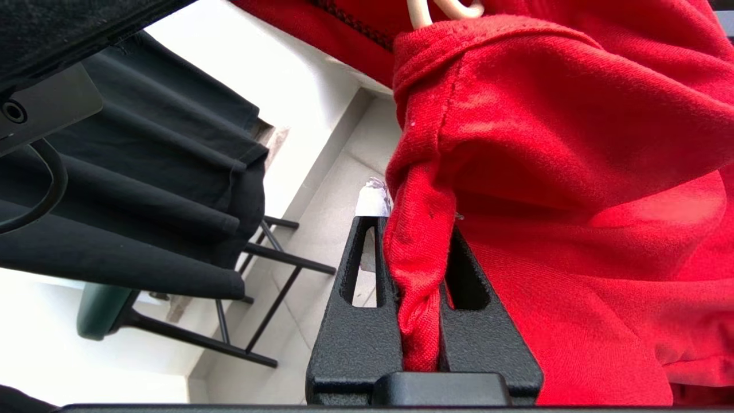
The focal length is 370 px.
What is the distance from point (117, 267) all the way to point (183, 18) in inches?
39.37

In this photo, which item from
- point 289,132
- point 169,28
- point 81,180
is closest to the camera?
point 81,180

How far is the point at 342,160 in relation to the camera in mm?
1539

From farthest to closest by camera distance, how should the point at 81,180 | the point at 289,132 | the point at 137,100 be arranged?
the point at 289,132, the point at 137,100, the point at 81,180

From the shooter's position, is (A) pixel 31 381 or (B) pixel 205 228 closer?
(B) pixel 205 228

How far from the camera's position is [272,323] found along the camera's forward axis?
146.1 cm

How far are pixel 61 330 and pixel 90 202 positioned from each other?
1.070 m

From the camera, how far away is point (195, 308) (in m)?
1.522

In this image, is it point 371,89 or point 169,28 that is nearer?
point 169,28

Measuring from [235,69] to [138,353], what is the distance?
3.705ft

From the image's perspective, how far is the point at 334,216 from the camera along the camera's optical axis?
142.8 centimetres

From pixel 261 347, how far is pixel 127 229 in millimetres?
1050

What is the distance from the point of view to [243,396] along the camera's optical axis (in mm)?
1420

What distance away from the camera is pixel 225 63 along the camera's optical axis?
1.274m

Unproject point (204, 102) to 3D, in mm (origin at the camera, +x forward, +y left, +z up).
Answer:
(755, 334, 213)

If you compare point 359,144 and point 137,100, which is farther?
point 359,144

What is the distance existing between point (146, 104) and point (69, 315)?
40.95 inches

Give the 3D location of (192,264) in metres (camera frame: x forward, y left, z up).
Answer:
(0.558, 0.264, -0.085)

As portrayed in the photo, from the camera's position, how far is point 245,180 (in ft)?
2.250

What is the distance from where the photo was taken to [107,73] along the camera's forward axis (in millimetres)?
616

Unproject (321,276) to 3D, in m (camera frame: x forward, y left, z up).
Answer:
(1.352, 0.172, -0.249)

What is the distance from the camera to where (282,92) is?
139.5 centimetres

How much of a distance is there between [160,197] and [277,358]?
3.267 ft
